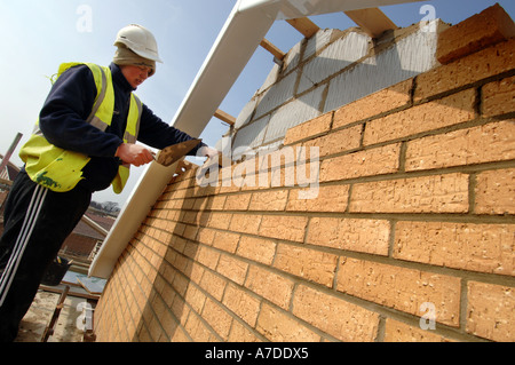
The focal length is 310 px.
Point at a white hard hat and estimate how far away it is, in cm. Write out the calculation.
Location: (139, 41)
Edge pixels: (120, 30), (161, 61)
Apparent span = sqrt((161 - 120)^2 + (61 - 30)^2) = 51 px
True span: about 24.5 cm
Distance from the camera = focal length * true span / apparent span = 310 * 24.5 / 51 = 148.9 cm
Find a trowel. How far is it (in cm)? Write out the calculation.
Location: (175, 152)
Edge pixels: (156, 161), (201, 140)
Apparent span = sqrt((201 - 156)^2 + (161 - 140)^2) = 50 px
True span: about 24.6 cm
Distance from the camera = focal length * true span / apparent span = 310 * 24.6 / 50 = 152.5 cm
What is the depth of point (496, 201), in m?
0.54
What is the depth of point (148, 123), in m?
1.79
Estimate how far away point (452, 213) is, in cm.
58.1
